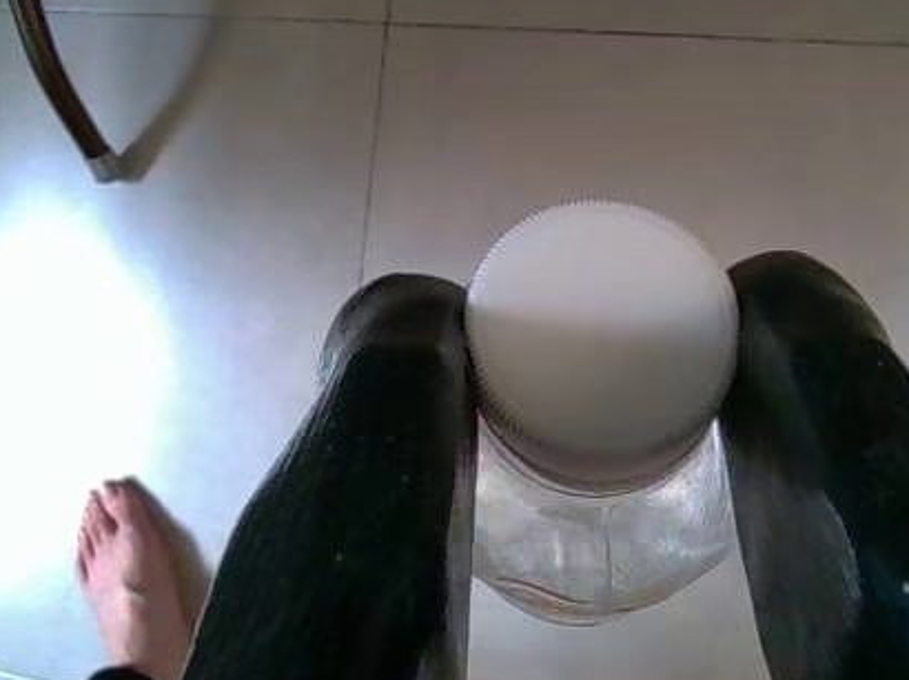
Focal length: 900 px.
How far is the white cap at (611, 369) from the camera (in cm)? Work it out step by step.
Physical size ≈ 2.8 cm
Endpoints: (580, 202), (633, 487)
Size in the image = √((633 - 580)² + (487 - 202)²) = 290 px
Depth = focal length · physical size / size in the image = 900 · 2.8 / 290 = 8.7 cm
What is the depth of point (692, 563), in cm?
11.8
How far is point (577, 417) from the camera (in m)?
0.08
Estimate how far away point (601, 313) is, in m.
0.09
